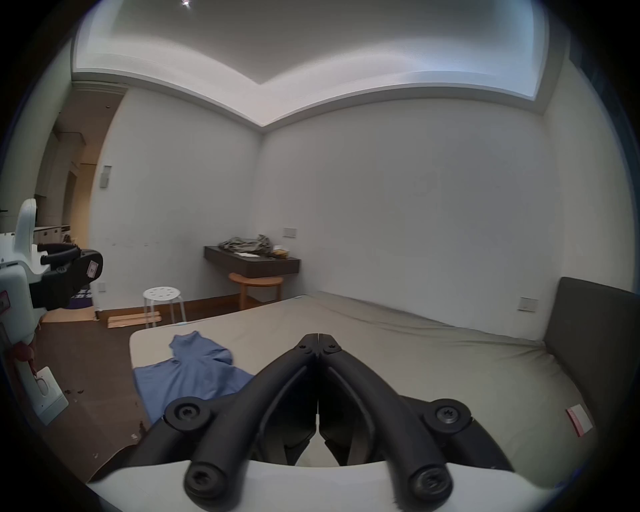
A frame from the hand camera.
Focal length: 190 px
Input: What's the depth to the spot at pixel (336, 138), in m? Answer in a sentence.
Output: The estimated depth of the spot at pixel (336, 138) from the camera is 1.609 m.
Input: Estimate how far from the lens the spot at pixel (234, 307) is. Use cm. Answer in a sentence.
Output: The distance between the lens and the spot at pixel (234, 307) is 217.7 cm.
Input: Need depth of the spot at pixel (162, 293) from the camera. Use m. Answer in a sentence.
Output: From the viewpoint of this photo, the spot at pixel (162, 293) is 1.102 m away.
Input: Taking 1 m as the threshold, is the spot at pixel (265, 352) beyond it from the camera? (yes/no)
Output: No
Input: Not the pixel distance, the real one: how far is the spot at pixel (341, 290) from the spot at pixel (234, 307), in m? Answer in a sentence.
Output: The segment joining the spot at pixel (341, 290) and the spot at pixel (234, 307) has a length of 1.417 m.
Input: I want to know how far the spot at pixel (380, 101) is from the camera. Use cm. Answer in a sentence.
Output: From the viewpoint of this photo, the spot at pixel (380, 101) is 133.5 cm away.
